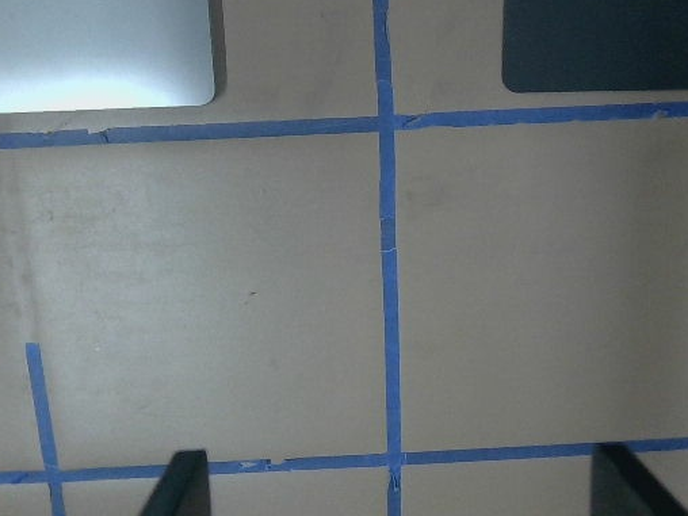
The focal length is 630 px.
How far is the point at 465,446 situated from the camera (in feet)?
1.518

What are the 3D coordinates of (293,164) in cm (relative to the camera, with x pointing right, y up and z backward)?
(-3.3, 6.1, -40.9)

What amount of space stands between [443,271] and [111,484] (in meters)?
0.287

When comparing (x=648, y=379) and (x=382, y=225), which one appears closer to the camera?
(x=382, y=225)

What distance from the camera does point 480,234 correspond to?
1.387ft

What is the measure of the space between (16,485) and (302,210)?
0.294 metres

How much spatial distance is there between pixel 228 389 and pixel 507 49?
298 mm

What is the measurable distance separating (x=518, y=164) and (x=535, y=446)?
0.685ft

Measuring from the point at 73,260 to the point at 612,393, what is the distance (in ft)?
1.277

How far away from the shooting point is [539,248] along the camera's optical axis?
16.74 inches

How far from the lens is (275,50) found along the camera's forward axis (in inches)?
15.37

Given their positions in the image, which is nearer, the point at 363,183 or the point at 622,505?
the point at 622,505

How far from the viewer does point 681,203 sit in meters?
0.418

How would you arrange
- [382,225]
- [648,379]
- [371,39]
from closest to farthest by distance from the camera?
1. [371,39]
2. [382,225]
3. [648,379]

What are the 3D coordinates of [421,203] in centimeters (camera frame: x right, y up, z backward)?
(5.2, 3.6, -41.7)

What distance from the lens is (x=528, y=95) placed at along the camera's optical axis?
0.399m

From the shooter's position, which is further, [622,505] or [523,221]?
[523,221]

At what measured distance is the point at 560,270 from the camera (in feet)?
1.409

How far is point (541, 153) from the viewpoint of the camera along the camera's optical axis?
0.408 metres

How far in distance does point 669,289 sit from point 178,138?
0.350 meters

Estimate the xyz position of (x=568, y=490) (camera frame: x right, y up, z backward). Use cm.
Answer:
(16.8, -17.4, -47.3)

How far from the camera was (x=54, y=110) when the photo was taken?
39.5 centimetres

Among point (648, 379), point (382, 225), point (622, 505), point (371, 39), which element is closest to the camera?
point (622, 505)
